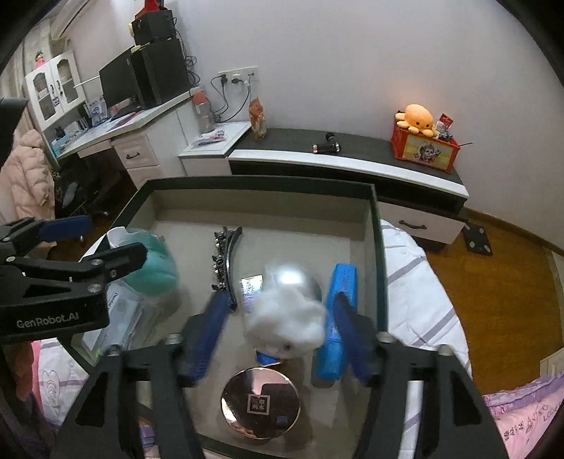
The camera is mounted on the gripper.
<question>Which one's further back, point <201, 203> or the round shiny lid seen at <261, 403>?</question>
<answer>Point <201, 203>.</answer>
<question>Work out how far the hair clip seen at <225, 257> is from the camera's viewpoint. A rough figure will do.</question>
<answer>Around 8 inches.</answer>
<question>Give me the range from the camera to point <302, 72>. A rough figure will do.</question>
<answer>Around 34 inches.</answer>
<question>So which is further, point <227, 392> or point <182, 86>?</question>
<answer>Point <182, 86>.</answer>
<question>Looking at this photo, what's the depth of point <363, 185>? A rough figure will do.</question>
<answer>Around 8 inches.</answer>
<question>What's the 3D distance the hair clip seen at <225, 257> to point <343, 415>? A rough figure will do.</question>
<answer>Around 7 inches.</answer>
